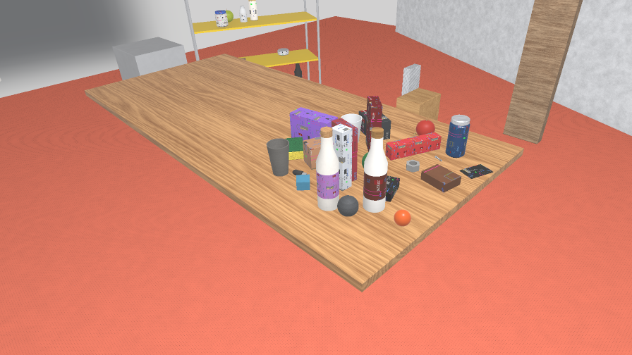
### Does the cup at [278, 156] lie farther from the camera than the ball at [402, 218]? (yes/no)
yes

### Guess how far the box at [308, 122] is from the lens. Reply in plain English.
Its depth is about 1.37 m.

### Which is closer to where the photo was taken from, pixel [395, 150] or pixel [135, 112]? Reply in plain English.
Going with pixel [395, 150].

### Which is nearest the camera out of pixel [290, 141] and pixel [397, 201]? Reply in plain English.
The closer one is pixel [397, 201].

